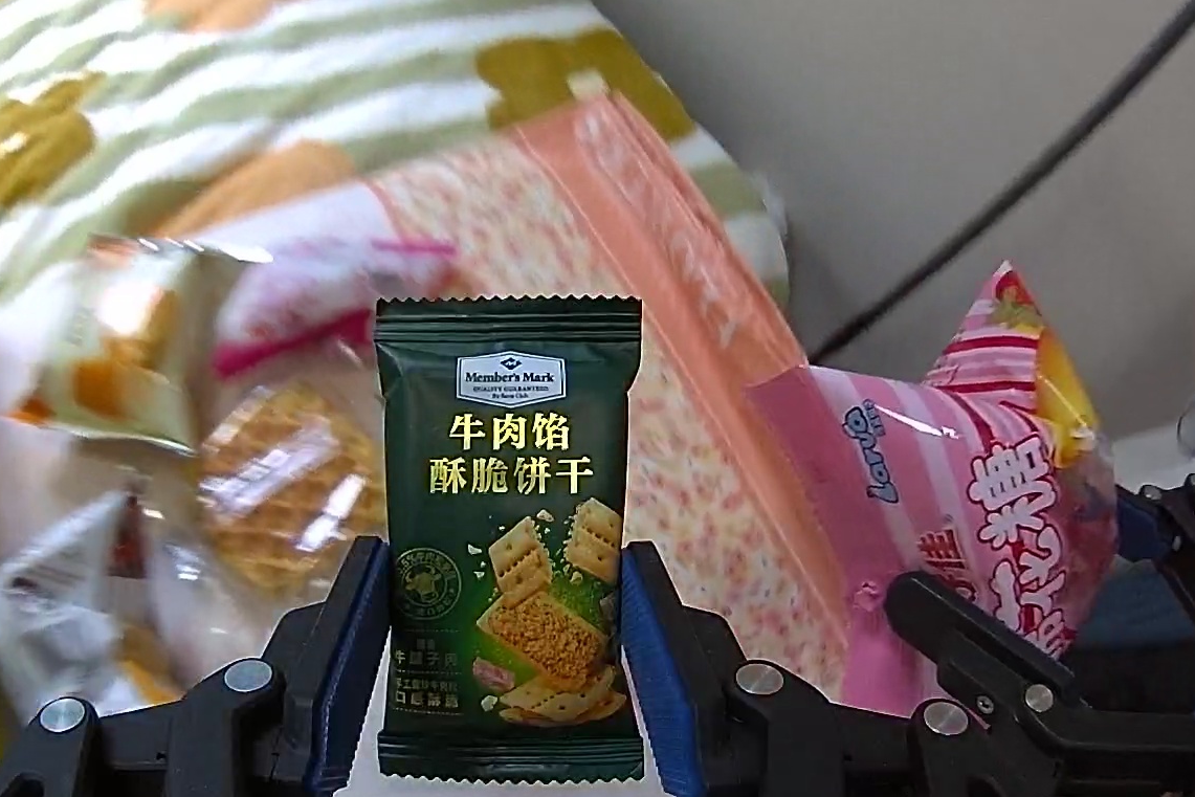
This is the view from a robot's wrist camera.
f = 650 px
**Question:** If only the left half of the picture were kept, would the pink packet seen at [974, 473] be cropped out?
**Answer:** yes

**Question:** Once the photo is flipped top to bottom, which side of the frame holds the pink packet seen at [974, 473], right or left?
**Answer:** right

